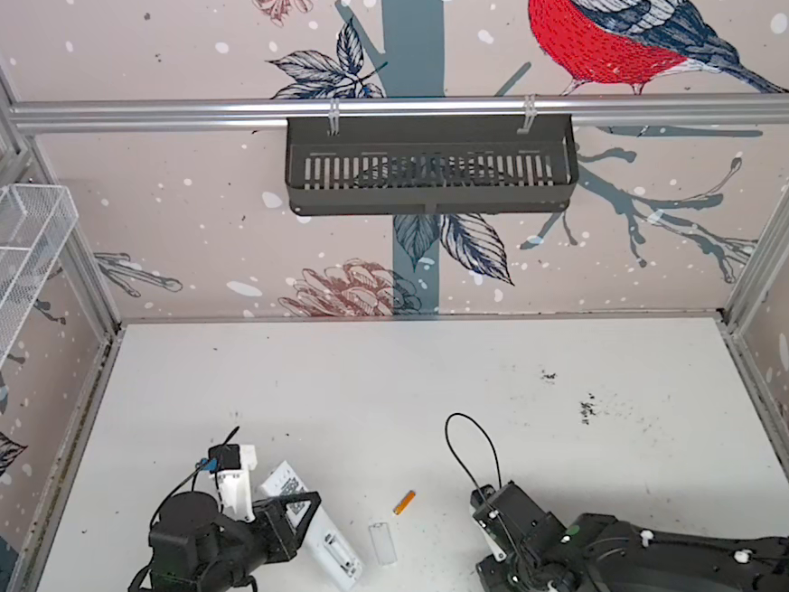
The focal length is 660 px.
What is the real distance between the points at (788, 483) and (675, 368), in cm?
25.8
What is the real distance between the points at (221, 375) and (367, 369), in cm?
26.4
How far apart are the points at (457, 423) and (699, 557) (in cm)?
33.0
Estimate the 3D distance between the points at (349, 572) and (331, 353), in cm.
48.7
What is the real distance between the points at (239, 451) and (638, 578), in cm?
44.5
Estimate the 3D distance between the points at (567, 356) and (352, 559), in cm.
58.1
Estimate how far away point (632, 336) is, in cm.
122.5
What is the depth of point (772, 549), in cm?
50.6
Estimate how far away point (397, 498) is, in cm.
100.6
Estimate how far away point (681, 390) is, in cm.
113.0
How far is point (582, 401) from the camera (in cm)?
112.0
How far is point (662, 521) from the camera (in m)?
0.972
